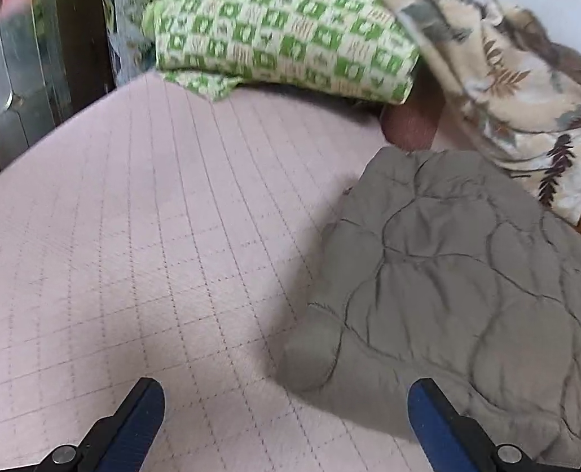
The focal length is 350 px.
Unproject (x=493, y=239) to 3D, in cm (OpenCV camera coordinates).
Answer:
(17.3, -0.2, 26.1)

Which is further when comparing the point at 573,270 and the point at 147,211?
the point at 147,211

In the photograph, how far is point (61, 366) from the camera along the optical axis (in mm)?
236

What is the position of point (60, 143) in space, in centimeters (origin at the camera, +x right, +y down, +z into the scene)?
(-38.5, -17.3, 48.4)

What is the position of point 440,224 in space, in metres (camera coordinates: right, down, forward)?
(0.129, -0.013, 0.282)

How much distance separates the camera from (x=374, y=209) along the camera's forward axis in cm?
32.7

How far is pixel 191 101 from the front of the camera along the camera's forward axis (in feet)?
1.90

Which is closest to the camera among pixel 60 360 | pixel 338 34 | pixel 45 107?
pixel 60 360

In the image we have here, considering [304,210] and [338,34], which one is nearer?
[304,210]

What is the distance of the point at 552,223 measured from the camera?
0.33 metres

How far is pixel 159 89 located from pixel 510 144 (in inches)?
25.29

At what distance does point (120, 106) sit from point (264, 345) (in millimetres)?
537

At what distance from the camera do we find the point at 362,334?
21.3cm

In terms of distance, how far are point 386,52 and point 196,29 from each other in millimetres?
341

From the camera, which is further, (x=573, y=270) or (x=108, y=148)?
(x=108, y=148)

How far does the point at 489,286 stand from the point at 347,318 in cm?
11.6

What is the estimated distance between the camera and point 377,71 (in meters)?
0.48

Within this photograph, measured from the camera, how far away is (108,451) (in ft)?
0.20

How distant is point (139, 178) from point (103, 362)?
0.26m

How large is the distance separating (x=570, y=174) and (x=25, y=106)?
4.119ft

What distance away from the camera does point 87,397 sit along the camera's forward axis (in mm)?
222

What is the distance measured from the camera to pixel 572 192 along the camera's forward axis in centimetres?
48.9

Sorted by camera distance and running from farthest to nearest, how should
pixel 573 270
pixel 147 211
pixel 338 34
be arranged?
1. pixel 338 34
2. pixel 147 211
3. pixel 573 270
